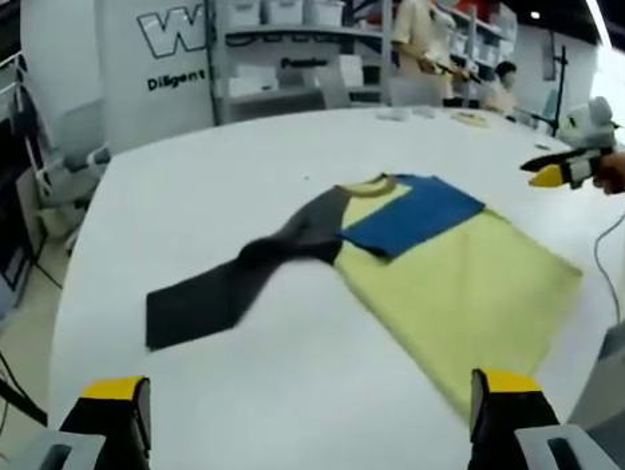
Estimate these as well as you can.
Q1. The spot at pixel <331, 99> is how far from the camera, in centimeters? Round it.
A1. 187 centimeters.

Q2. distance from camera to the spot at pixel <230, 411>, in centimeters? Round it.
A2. 20 centimeters.

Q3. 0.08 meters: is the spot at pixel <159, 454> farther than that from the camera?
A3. Yes.

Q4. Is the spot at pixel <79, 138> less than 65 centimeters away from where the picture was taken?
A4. No.

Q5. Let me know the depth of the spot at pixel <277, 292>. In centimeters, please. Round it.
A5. 32 centimeters.

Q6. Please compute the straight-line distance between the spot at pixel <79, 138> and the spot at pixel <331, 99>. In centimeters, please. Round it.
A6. 186 centimeters.

